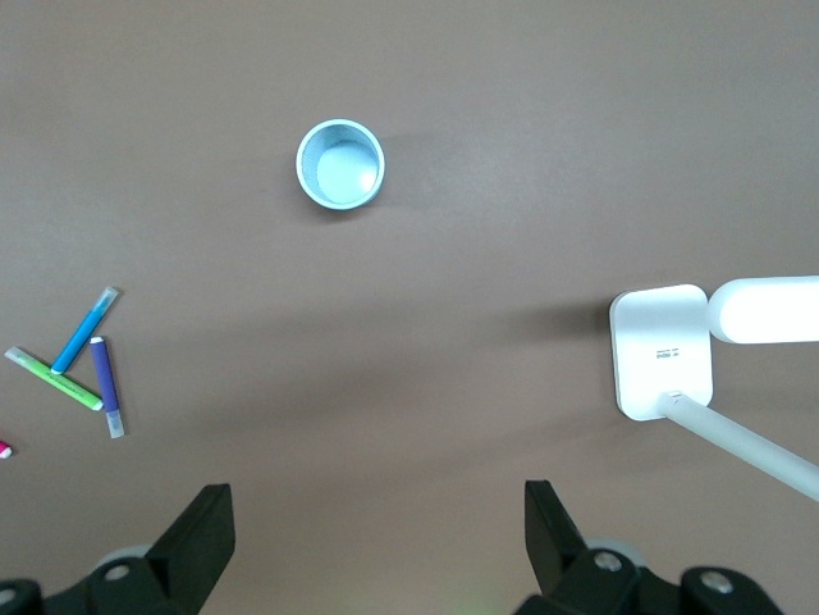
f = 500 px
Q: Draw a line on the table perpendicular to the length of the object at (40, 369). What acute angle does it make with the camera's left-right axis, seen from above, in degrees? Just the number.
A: 55
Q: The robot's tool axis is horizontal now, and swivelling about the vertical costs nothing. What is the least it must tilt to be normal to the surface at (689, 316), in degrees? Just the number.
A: 87
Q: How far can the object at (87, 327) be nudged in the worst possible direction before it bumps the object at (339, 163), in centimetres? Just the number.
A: 28
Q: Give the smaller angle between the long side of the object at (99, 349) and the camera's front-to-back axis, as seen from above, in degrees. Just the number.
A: 4
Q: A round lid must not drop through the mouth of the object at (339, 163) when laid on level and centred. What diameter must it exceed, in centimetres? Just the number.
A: 8
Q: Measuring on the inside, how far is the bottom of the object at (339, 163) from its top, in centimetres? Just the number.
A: 9
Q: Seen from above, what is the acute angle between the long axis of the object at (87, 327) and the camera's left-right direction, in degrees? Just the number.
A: 53
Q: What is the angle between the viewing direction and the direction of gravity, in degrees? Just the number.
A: 8
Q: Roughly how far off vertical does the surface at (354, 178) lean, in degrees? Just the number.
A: 88
